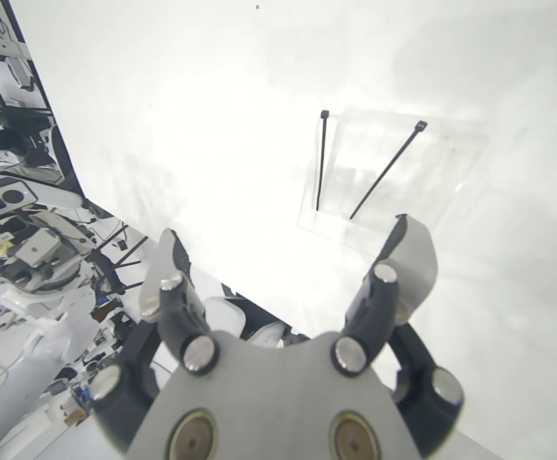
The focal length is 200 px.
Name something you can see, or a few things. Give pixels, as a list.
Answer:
- clear plastic sheet [440,166]

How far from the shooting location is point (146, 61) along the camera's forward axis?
0.237m

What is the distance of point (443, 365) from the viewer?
19.7 cm

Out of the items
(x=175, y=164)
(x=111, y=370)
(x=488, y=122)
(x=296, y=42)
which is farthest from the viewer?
(x=175, y=164)

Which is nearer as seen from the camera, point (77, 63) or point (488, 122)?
point (488, 122)

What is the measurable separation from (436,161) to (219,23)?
22.1cm

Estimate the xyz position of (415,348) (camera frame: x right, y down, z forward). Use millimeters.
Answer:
(49, 53, 78)

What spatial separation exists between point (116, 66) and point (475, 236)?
454 mm

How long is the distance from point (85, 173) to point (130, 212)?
0.161 m

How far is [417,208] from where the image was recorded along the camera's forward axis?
0.159 m

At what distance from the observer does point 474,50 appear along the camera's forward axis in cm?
11.3

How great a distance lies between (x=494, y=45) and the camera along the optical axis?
0.109 meters

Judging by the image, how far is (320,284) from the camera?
0.790 ft

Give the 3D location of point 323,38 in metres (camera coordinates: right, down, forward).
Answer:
(0.023, -0.133, 0.146)

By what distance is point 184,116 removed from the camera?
0.246 m

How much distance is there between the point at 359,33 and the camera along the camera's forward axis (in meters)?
0.135

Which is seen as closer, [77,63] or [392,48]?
[392,48]

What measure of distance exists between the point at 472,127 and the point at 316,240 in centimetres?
15.6
